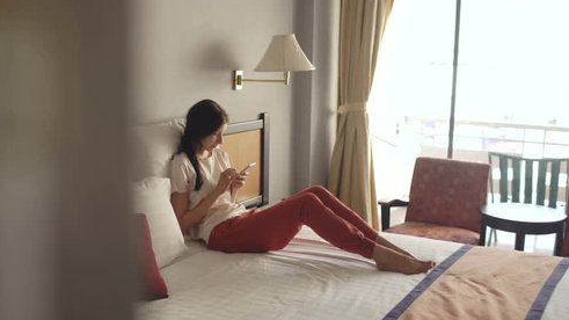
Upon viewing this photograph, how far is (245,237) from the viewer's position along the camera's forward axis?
3.20 meters

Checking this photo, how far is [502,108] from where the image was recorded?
5.23 meters

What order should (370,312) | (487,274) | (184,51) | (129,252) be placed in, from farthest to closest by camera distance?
(184,51)
(487,274)
(370,312)
(129,252)

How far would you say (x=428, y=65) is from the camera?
530 centimetres

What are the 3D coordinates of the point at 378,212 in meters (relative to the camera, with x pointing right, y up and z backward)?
(0.74, -0.42, -5.35)

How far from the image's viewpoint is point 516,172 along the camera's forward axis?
502 cm

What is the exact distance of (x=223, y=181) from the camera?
327 cm

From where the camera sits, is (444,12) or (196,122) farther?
(444,12)

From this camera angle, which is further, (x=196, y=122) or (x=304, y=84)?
(x=304, y=84)

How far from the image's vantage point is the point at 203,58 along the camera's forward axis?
3.66m

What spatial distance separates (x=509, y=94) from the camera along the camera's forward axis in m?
5.18

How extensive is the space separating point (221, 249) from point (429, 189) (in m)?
1.85

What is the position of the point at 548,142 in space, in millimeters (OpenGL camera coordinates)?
(1956, 133, -5078)

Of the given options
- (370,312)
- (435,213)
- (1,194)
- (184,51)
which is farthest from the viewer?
(435,213)

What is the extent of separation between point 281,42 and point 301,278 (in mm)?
1655

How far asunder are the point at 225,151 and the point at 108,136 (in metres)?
3.44

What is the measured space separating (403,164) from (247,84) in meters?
1.93

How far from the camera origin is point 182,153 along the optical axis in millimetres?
3257

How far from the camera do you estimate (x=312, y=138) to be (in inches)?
192

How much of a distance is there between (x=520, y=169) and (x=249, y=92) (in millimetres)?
2168

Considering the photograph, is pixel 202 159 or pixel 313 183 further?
pixel 313 183

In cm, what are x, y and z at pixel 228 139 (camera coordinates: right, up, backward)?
(-32, 12, -390)

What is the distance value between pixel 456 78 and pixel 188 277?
314 cm
